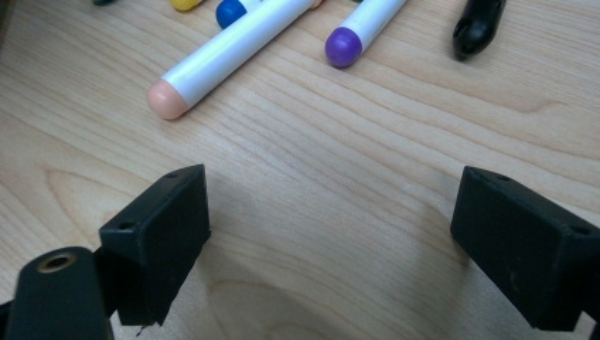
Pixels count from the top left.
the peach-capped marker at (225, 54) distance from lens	12.2 centimetres
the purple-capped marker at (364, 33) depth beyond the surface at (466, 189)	4.5 centimetres
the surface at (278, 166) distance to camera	11.3 centimetres
